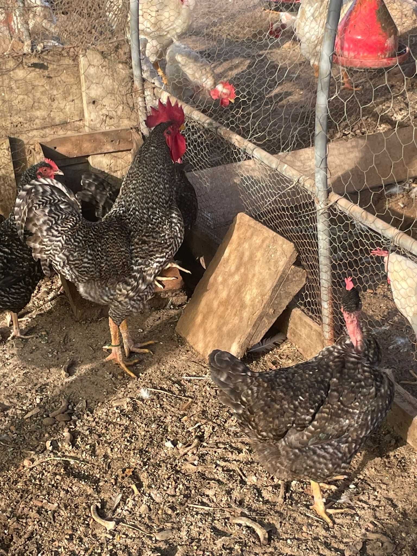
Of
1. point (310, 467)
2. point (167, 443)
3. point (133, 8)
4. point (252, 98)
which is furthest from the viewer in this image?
point (252, 98)

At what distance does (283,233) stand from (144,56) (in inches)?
158

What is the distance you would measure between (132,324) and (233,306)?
105 cm

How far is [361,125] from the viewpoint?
647 cm

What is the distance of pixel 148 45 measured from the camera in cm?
705

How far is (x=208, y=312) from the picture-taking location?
168 inches

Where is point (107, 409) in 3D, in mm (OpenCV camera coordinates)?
(-720, 940, 3803)

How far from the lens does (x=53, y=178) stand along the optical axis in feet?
14.3

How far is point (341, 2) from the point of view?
2832 millimetres

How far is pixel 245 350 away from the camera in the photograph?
3982 millimetres

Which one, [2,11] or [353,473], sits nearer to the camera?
[353,473]

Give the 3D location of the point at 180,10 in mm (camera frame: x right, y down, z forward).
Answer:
(-364, -3535, 7023)

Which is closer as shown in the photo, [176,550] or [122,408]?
[176,550]

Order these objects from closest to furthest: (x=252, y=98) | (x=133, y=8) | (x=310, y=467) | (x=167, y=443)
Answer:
(x=310, y=467) < (x=167, y=443) < (x=133, y=8) < (x=252, y=98)

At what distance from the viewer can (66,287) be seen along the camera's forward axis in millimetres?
4594

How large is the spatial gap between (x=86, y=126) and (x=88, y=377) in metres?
2.56

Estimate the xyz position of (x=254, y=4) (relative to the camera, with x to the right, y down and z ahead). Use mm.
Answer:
(636, -3797, 7379)

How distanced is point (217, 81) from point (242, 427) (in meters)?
5.11

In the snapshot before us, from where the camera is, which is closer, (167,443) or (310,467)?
(310,467)

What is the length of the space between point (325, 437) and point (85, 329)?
244 cm

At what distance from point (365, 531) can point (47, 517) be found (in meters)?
1.79

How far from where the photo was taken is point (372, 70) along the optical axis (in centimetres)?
752

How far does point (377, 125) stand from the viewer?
235 inches
